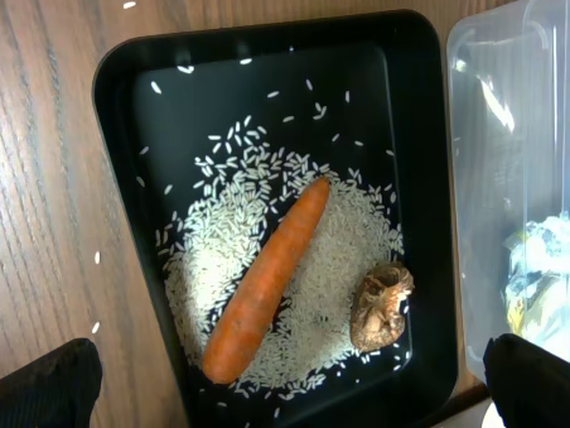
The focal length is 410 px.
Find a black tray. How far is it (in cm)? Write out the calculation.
Pixel: (368, 54)
Edges: (137, 251), (450, 218)
Span in the image = sqrt((450 - 137)^2 + (251 - 218)^2) = 315 px
Actual span: about 19.1 cm
Distance from the camera = focal length * actual span / span in the image = 410 * 19.1 / 315 = 24.9 cm
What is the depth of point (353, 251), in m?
0.280
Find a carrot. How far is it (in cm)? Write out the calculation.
Pixel: (242, 327)
Edges: (213, 381), (320, 178)
Span in the image = sqrt((320 - 213)^2 + (381 - 178)^2) = 229 px
Actual span: about 13.3 cm
Distance from the camera = focal length * actual span / span in the image = 410 * 13.3 / 229 = 23.8 cm
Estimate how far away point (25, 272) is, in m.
0.207
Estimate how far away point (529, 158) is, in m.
0.331
